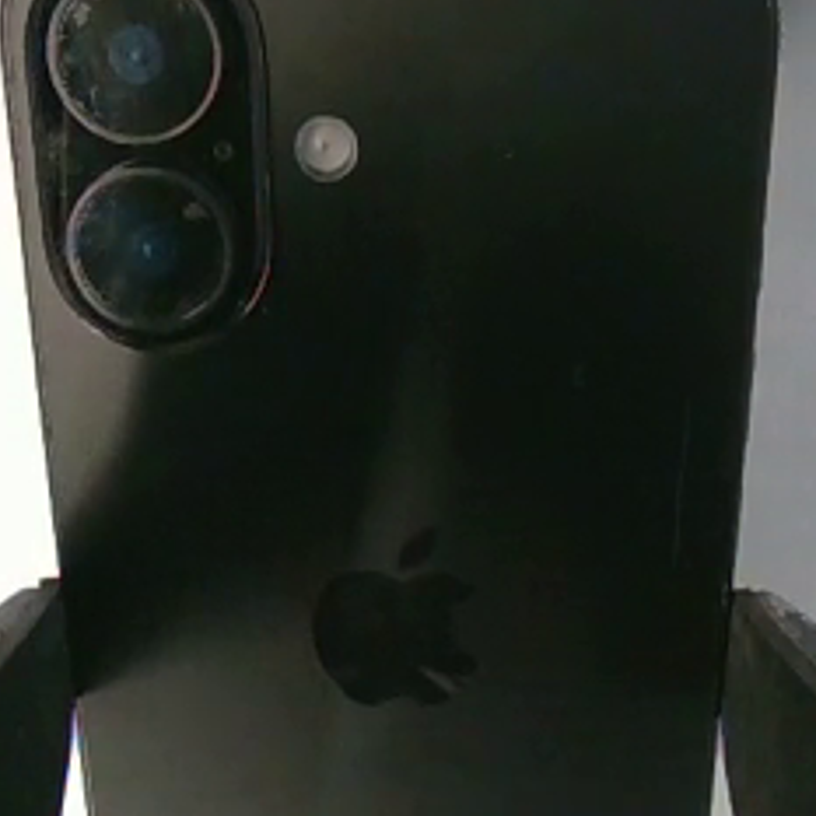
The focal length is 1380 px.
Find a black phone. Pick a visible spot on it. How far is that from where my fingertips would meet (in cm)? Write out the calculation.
Where the fingertips would meet: pixel (403, 620), depth ~ 14.9 cm
Black phone: pixel (393, 173), depth ~ 12.9 cm
Ahead = object depth - fingertip depth = 12.9 - 14.9 = -2.0 cm
Right of the fingertips ~ -0.1 cm
Down from the fingertips ~ -4.4 cm
Total distance = sqrt(ahead**2 + right**2 + down**2) = sqrt((-2.0)**2 + (-0.1)**2 + (-4.4)**2) = 4.8 cm
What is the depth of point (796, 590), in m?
0.194
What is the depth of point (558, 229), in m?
0.131
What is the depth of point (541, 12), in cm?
12.4
